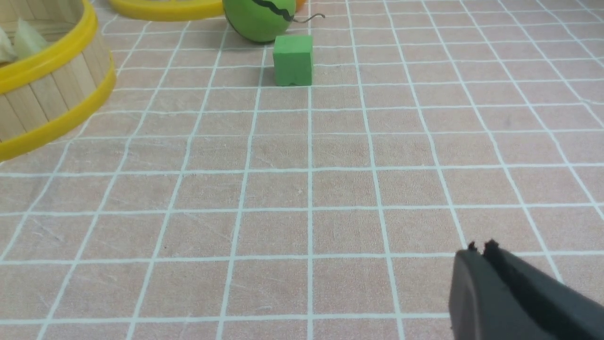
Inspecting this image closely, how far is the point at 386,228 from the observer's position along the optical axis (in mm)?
280

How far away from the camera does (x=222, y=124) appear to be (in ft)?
1.21

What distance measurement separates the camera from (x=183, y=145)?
0.35 meters

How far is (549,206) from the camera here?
0.29 meters

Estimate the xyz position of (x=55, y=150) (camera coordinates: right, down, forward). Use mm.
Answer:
(-204, -22, 344)

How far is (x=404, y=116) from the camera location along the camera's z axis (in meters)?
0.37

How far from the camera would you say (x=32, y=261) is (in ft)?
0.88

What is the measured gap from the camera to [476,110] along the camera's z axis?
1.231 feet

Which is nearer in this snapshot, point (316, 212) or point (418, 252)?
point (418, 252)

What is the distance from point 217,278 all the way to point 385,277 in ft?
0.33

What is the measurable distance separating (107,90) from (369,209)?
275 millimetres

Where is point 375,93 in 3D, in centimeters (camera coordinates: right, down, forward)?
(6.0, -7.9, 39.8)

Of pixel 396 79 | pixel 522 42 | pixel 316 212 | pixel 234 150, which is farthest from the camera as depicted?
pixel 522 42

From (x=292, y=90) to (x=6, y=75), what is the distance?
8.85 inches

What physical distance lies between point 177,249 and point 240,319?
0.07m

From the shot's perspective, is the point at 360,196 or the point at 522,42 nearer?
the point at 360,196

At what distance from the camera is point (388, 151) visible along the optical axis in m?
0.34

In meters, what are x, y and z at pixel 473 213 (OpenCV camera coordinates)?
(0.109, 0.024, 0.289)

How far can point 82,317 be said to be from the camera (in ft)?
0.79

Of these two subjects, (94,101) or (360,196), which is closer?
(360,196)

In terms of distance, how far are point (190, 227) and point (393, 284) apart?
0.14m

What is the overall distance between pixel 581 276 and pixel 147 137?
325 millimetres

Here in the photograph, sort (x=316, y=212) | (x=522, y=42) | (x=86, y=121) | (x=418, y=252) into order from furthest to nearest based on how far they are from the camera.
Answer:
(x=522, y=42), (x=86, y=121), (x=316, y=212), (x=418, y=252)
